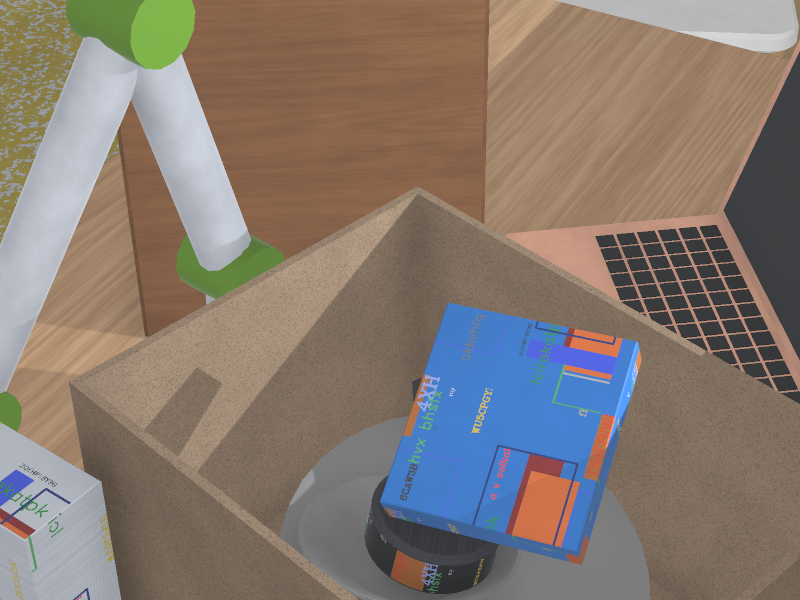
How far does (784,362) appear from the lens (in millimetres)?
1356

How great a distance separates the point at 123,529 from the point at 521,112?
0.76 meters

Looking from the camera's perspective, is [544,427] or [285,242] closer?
[544,427]

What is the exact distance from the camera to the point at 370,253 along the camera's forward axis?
3.869 ft

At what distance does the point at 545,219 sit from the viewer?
1.54 meters

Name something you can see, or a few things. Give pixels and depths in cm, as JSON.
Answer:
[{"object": "box", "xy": [513, 432], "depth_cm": 101.2}]

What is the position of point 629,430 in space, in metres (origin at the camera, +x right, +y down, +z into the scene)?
(0.154, 0.088, 1.130)

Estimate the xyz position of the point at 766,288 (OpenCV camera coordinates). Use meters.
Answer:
(0.308, -0.010, 1.415)

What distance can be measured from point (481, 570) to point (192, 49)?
0.46 meters

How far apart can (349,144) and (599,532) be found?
0.37 m

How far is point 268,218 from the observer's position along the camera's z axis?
134.4cm

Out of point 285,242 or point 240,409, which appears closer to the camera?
point 240,409

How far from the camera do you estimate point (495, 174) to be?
5.241ft

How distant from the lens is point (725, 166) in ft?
5.26

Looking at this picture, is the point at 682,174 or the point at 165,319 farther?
the point at 682,174

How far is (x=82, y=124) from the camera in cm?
108.1

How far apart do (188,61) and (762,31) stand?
1303 millimetres

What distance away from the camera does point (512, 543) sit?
100.1cm
